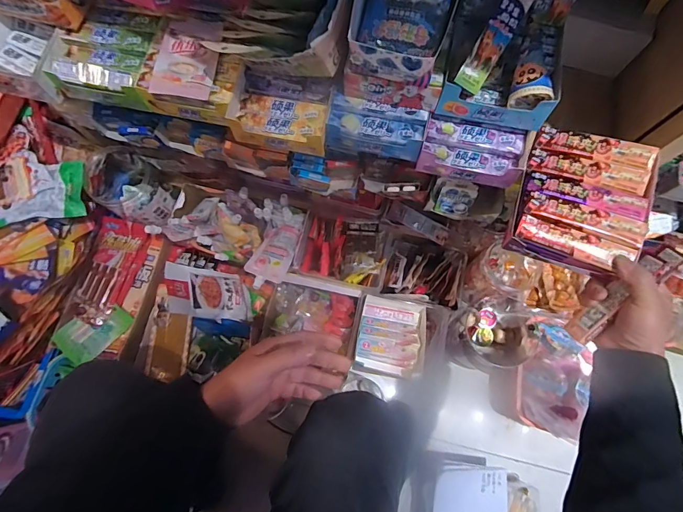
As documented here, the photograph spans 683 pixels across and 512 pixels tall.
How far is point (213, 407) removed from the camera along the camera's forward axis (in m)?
0.367

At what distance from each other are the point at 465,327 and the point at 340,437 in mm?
522

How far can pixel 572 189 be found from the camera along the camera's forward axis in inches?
17.36

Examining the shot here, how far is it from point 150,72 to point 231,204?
1.395ft

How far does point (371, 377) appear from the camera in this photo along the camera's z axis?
883 mm

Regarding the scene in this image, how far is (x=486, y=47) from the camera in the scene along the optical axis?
0.431 metres

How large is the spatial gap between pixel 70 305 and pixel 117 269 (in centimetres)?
11.2

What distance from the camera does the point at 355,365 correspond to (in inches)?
29.91

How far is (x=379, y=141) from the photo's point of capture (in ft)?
1.648

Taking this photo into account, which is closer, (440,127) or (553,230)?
(553,230)

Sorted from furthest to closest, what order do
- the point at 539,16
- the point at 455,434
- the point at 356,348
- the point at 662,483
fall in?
the point at 455,434, the point at 356,348, the point at 539,16, the point at 662,483

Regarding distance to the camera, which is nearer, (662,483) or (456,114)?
(662,483)

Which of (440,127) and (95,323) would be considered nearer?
(440,127)

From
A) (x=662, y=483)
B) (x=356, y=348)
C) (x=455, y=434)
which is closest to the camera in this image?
(x=662, y=483)

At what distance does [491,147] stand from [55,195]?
2.631 feet

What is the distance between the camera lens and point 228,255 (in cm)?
81.9

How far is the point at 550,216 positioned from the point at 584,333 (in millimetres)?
143

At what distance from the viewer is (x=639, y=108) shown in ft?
1.601

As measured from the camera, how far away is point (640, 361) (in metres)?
0.399

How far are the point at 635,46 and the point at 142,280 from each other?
98.7 centimetres

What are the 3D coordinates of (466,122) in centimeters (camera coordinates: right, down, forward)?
(16.3, -17.4, 49.2)

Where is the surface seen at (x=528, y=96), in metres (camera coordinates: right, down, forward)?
(0.209, -0.179, 0.423)

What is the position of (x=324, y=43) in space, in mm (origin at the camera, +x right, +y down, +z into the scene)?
(-19, -243, 432)
